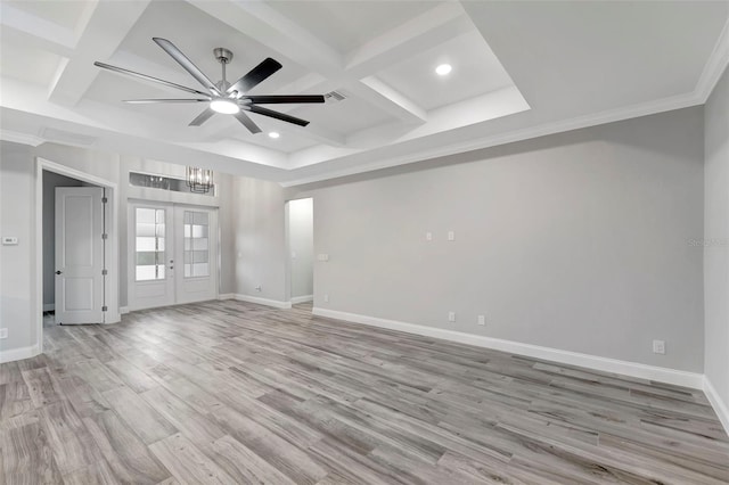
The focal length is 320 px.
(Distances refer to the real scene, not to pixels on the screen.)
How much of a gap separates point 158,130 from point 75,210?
3.09m

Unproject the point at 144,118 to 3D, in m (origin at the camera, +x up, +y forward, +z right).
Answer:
(1.57, 4.02, -2.80)

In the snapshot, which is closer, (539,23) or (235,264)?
(539,23)

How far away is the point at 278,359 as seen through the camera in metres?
3.88

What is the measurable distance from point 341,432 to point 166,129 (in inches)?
168

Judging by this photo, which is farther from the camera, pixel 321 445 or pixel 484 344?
pixel 484 344

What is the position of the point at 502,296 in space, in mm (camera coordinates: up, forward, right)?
(-702, 4102, 1795)

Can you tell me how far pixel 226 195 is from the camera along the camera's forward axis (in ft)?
27.8

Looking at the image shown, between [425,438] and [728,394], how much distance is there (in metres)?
2.28

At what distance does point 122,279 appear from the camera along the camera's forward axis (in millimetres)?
6734

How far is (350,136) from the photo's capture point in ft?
16.0

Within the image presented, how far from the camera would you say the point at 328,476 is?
74.4 inches

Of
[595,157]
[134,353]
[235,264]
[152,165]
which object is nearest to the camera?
[595,157]

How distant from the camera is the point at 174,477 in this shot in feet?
6.17

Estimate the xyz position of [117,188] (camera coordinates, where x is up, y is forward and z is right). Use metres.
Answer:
(1.04, 6.06, -4.73)

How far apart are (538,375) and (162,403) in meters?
3.65

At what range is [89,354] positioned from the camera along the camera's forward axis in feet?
13.4

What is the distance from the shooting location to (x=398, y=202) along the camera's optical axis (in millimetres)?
5176

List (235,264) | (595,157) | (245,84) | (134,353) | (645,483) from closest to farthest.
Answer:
(645,483) → (245,84) → (595,157) → (134,353) → (235,264)

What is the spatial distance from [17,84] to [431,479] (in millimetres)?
5048

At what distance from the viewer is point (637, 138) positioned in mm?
3277

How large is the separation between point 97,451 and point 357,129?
4.37 meters

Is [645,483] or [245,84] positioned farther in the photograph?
[245,84]
